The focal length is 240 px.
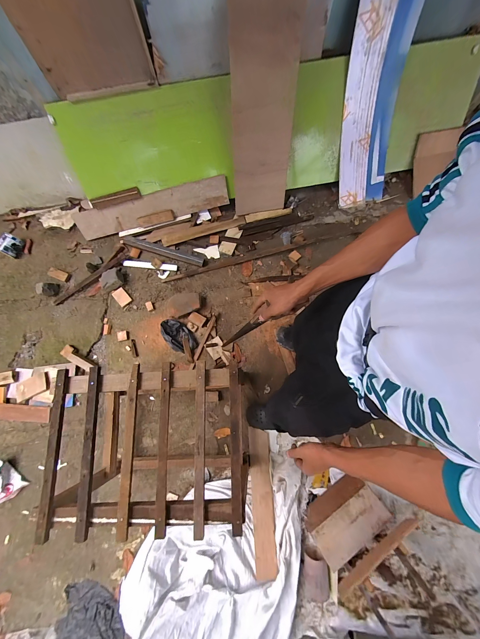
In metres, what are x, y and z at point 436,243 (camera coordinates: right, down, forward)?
(0.193, -0.075, 0.231)

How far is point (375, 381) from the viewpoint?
0.33m

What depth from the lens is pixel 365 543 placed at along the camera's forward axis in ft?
3.45

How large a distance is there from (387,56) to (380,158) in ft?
1.59

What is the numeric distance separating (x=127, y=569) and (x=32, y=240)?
1974mm

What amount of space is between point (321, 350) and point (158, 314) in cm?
114.7

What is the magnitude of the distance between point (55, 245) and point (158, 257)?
27.43 inches

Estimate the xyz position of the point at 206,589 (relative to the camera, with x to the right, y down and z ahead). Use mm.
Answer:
(-144, 1172, 1022)

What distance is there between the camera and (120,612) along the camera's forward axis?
110.1 cm

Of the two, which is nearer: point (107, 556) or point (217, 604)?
point (217, 604)

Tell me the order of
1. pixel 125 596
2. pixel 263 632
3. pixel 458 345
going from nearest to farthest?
1. pixel 458 345
2. pixel 263 632
3. pixel 125 596

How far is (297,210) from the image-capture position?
1644 millimetres

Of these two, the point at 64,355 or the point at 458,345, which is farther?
the point at 64,355

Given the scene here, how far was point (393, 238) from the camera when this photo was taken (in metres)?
0.40

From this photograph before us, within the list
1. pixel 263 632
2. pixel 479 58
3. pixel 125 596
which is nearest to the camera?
pixel 263 632

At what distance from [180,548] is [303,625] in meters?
0.65

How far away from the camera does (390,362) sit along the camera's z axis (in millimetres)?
312

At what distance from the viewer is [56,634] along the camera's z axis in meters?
1.10

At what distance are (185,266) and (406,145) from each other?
1723mm

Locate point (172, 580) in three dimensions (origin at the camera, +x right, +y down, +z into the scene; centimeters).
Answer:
(-29.3, 113.2, 102.3)

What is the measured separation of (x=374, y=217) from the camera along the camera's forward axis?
1.63 metres

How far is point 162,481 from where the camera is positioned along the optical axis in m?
0.79
